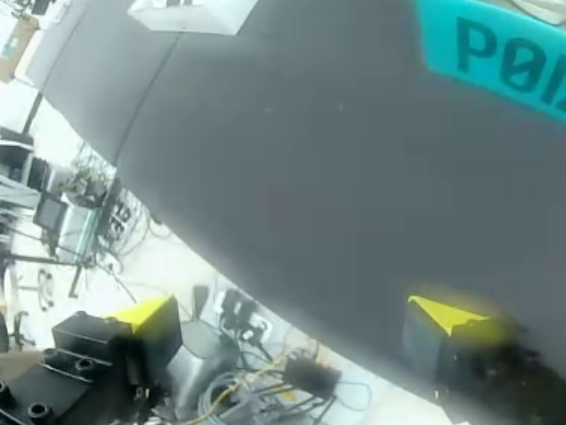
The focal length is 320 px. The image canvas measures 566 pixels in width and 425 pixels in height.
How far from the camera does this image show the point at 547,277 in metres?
0.275

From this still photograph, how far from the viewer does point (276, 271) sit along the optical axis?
1.470 ft

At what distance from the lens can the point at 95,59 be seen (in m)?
0.927

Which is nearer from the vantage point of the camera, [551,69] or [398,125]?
[551,69]

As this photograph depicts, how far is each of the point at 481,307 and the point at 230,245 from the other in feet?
1.211

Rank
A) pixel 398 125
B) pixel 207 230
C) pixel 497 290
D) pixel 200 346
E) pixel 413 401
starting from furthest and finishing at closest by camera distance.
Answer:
pixel 200 346, pixel 413 401, pixel 207 230, pixel 398 125, pixel 497 290

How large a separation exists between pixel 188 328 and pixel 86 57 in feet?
3.860

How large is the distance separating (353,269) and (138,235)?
1.661 m

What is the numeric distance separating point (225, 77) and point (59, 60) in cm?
138.4

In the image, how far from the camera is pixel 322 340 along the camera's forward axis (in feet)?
1.318

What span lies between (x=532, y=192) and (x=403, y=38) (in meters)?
0.292

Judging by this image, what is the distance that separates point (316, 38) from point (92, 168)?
2.082m

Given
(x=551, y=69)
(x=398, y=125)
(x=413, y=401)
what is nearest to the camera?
(x=551, y=69)

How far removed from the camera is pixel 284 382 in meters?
1.065

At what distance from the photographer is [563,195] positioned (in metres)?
0.274

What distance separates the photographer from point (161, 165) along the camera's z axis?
0.606 m

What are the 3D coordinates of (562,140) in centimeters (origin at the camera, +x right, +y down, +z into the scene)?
(35.6, -8.4, 27.9)

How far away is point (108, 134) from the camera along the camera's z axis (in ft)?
2.438

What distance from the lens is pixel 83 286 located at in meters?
2.035

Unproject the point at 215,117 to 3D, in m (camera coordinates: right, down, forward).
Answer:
(-0.125, -0.171, 0.552)

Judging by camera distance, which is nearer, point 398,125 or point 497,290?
point 497,290

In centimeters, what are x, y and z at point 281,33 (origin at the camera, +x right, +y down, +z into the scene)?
(-0.6, -32.4, 51.4)
